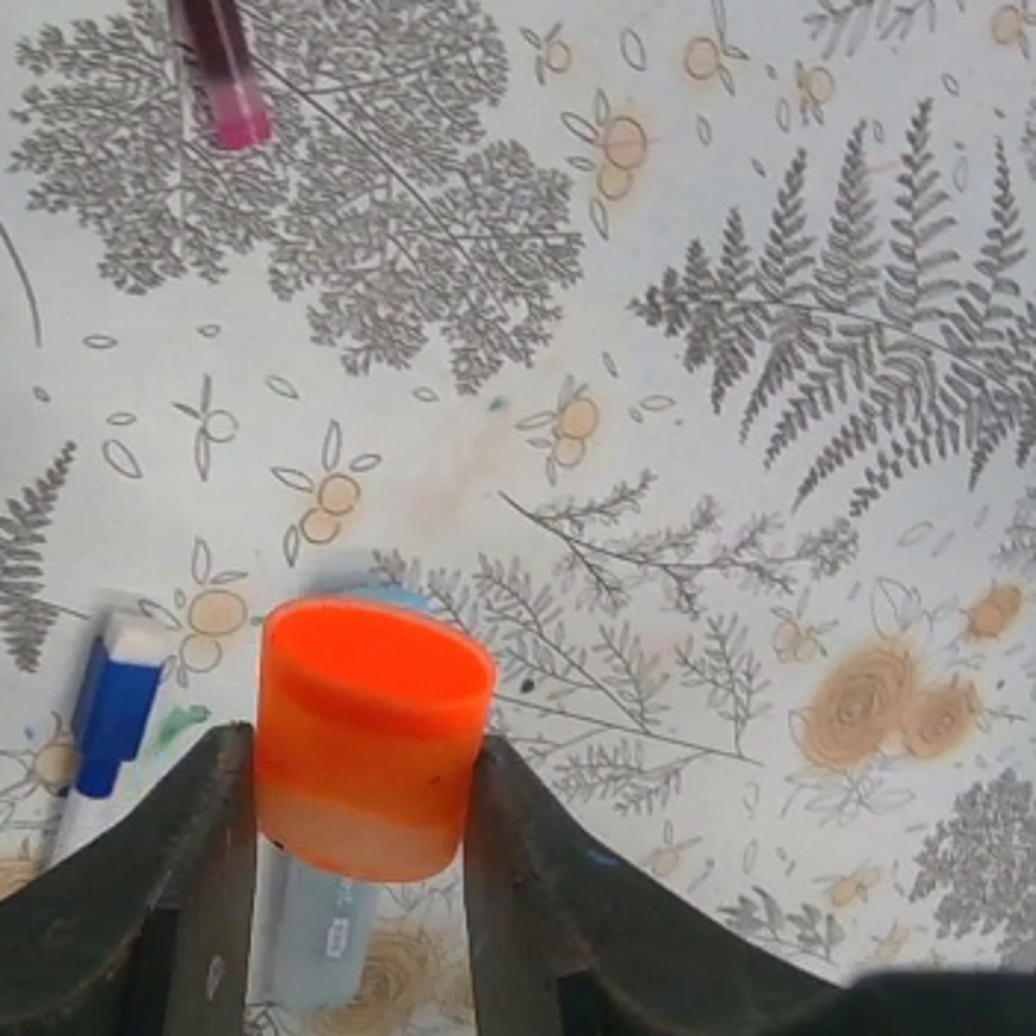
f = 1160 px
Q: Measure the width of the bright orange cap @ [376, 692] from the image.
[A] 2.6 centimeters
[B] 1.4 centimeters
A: A
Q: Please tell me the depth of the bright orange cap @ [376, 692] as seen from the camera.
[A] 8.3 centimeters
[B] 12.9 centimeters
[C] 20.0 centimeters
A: B
